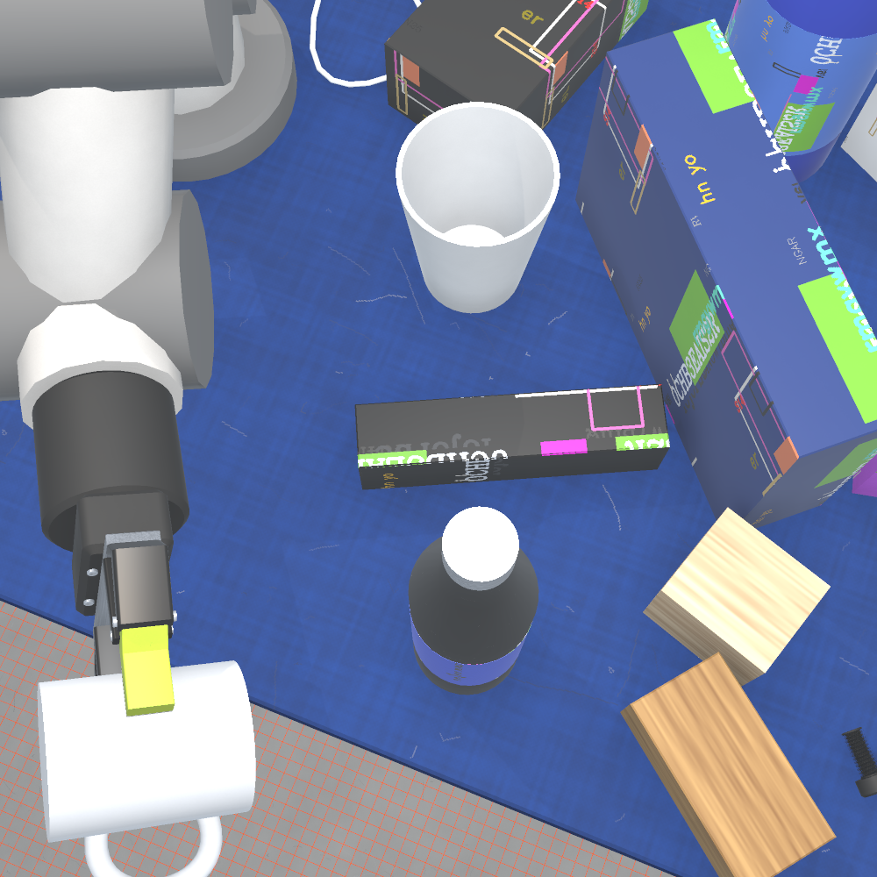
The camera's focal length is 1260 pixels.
How far is the spot at <702, 153> from where the picture was taken?
[A] 14.1 in
[B] 24.9 in
[B]
Estimate how far from the lens the spot at <80, 400> is.
[A] 3.9 in
[B] 24.1 in
[C] 7.2 in
[D] 13.1 in
[B]
How far is the mug at <146, 760> from the block at <737, 598>?
[A] 23.8 in
[B] 46.4 in
[C] 12.2 in
[C]
